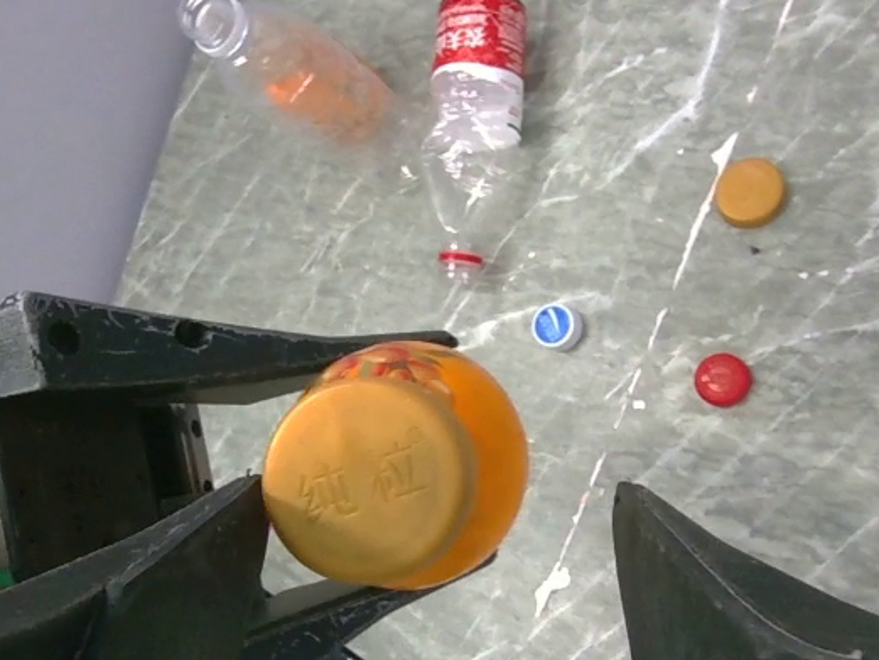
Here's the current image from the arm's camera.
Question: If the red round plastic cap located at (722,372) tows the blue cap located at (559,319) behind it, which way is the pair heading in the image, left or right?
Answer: Right

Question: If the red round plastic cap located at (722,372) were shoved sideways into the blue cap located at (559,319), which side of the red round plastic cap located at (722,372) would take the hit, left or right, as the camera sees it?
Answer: Left

